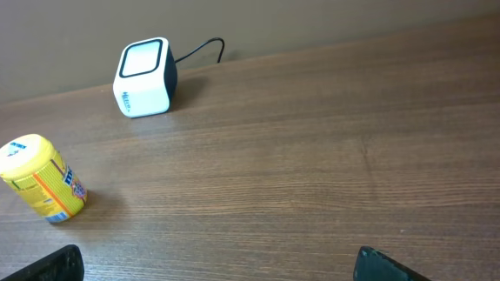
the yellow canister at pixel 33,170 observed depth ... 0.276 m
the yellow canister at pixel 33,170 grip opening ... 0.061 m
